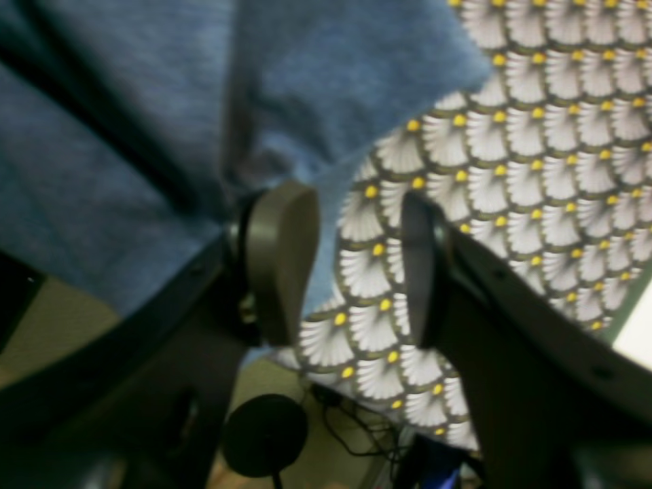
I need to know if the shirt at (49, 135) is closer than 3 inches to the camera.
no
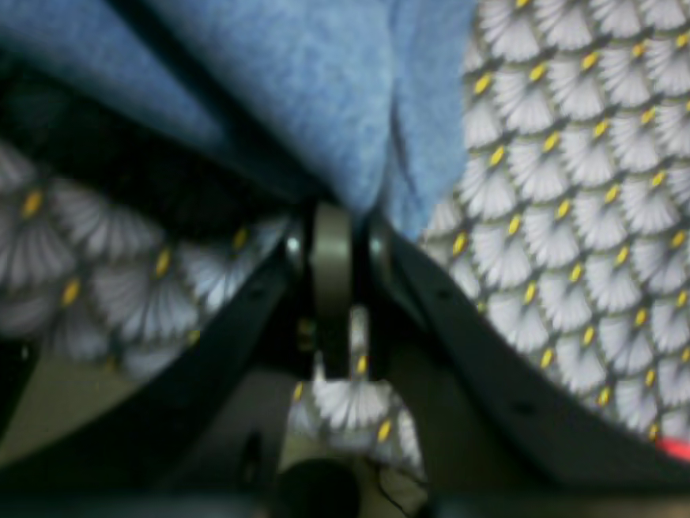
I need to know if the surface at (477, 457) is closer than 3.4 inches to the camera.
yes
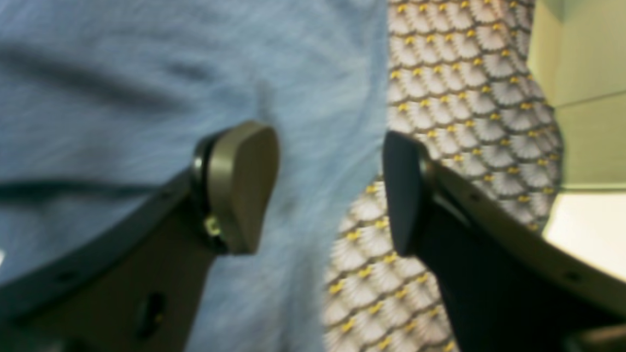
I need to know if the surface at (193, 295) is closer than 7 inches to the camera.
yes
